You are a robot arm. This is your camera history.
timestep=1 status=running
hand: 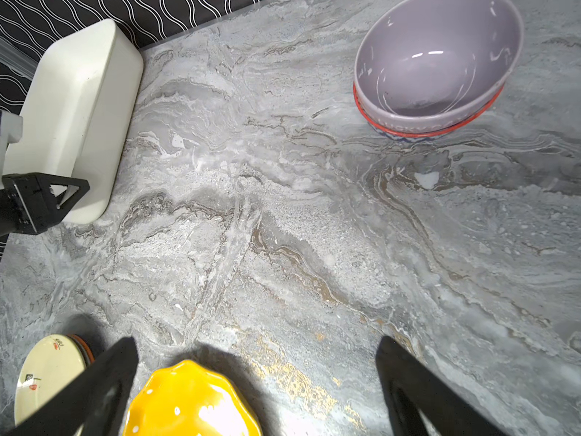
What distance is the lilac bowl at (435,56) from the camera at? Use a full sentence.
The lilac bowl at (435,56) is at a depth of 25.9 cm.
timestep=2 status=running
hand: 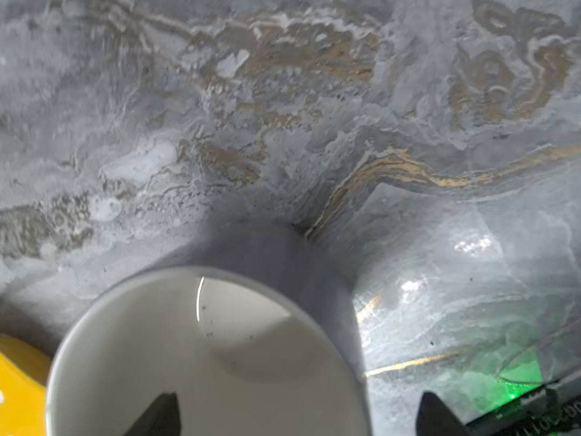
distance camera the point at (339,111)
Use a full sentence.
The point at (339,111) has a depth from the camera of 15.9 cm.
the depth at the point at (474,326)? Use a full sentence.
The point at (474,326) has a depth from the camera of 16.6 cm.
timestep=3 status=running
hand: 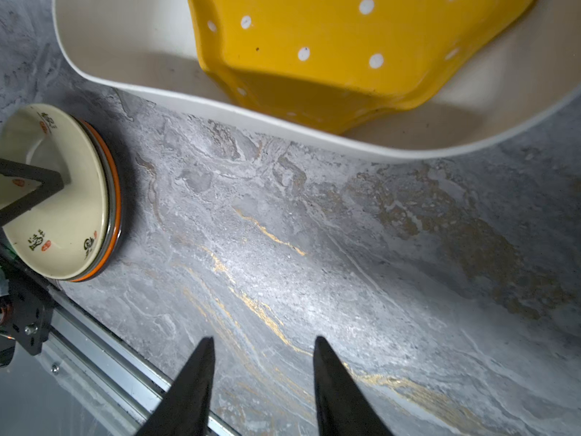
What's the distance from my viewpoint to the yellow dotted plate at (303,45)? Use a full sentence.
The yellow dotted plate at (303,45) has a depth from the camera of 15.7 cm.
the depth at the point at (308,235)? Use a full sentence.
The point at (308,235) appears at a camera distance of 17.8 cm.
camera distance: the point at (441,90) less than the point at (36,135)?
Yes
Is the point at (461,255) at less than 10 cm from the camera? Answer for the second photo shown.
No
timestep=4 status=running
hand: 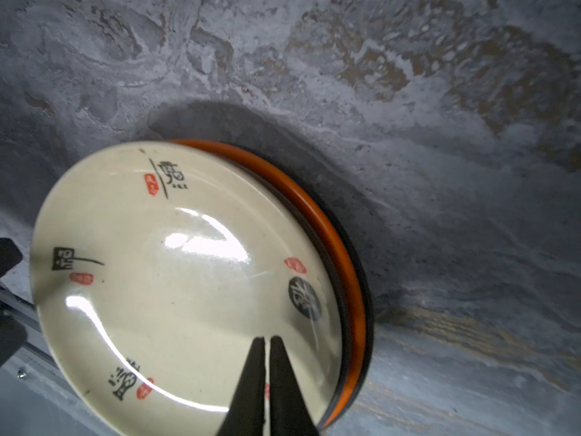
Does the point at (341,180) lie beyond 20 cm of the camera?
No
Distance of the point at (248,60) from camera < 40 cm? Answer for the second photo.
Yes
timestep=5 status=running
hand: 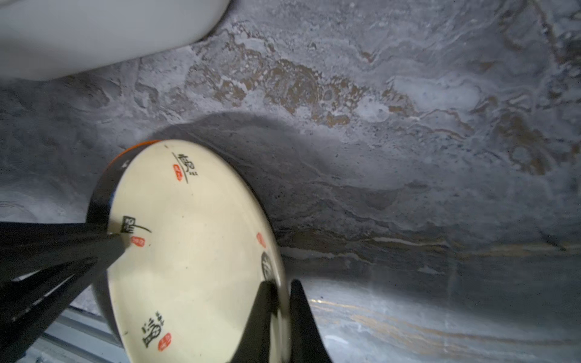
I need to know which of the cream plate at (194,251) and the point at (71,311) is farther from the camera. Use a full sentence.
From the camera's viewpoint, the farther of the cream plate at (194,251) and the point at (71,311) is the point at (71,311).
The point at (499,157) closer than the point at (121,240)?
Yes
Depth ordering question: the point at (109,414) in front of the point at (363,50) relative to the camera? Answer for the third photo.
No
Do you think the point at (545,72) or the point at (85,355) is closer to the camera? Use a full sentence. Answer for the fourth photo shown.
For the point at (545,72) versus the point at (85,355), closer to the camera is the point at (545,72).
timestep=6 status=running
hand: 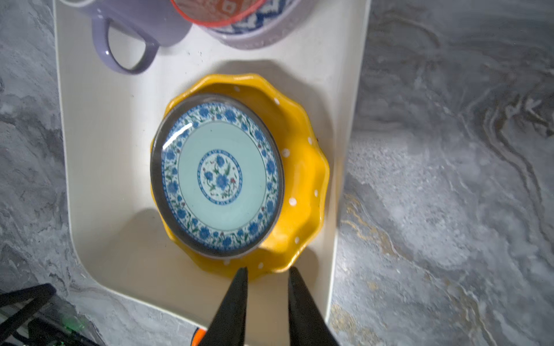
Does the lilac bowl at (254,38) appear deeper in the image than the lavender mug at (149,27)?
No
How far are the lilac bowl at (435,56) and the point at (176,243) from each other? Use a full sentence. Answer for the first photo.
Measured point to point, the lilac bowl at (435,56) and the point at (176,243) are 36.9 cm apart.
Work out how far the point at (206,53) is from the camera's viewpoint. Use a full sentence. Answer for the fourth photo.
The point at (206,53) lies at roughly 11.3 cm from the camera.
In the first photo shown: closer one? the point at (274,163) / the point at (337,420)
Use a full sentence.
In the depth comparison of the point at (274,163) and the point at (337,420), the closer one is the point at (337,420).
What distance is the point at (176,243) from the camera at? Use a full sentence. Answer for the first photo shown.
The z-distance from the camera to the point at (176,243) is 34.1 cm.
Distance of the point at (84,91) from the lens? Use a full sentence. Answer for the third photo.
From the look of it, the point at (84,91) is 23.0 cm from the camera.
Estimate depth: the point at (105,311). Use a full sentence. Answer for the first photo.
Measured from the camera, the point at (105,311) is 35.1 cm away.
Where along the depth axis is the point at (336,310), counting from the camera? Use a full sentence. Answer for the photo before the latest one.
The point at (336,310) has a depth from the camera of 13.0 cm.
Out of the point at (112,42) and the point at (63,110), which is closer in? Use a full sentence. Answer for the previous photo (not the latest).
In the depth comparison of the point at (112,42) and the point at (63,110), the closer one is the point at (112,42).
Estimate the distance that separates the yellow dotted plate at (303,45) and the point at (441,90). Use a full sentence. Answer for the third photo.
The estimated distance from the point at (441,90) to the yellow dotted plate at (303,45) is 8.7 cm.
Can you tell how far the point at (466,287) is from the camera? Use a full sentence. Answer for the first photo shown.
The point at (466,287) lies at roughly 24.5 cm from the camera.
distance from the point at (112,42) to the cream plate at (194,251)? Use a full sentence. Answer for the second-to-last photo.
The distance from the point at (112,42) to the cream plate at (194,251) is 13.0 cm.
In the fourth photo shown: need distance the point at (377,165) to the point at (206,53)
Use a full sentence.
The point at (206,53) lies at a distance from the point at (377,165) of about 9.4 cm.
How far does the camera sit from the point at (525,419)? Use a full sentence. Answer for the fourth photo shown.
Relative to the camera, the point at (525,419) sits at a depth of 11.3 cm.
